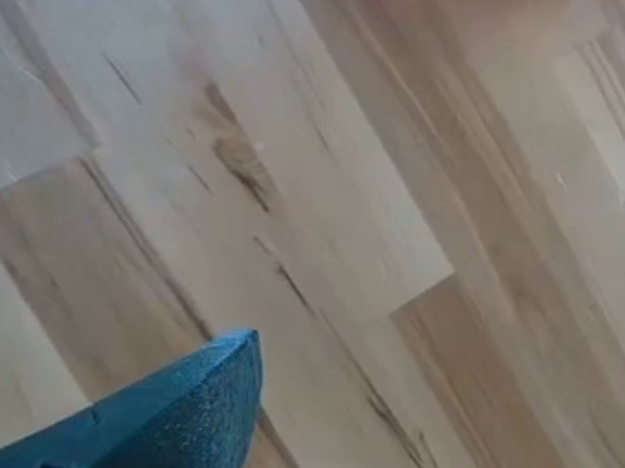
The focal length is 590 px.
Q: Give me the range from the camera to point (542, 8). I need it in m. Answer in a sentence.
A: I'd say 0.250 m.
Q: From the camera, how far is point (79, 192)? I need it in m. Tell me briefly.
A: Looks like 0.213 m.
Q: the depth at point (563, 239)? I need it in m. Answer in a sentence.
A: Point (563, 239) sits about 0.236 m away.
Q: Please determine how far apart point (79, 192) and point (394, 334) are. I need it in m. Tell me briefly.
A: Straight line: 0.119 m.
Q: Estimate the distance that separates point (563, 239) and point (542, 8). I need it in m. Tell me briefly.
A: Straight line: 0.104 m.
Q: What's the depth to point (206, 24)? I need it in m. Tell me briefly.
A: About 0.227 m from the camera.
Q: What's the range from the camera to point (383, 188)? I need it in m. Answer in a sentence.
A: The camera is 0.228 m from point (383, 188).
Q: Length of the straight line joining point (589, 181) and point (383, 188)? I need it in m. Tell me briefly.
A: Estimated: 0.094 m.
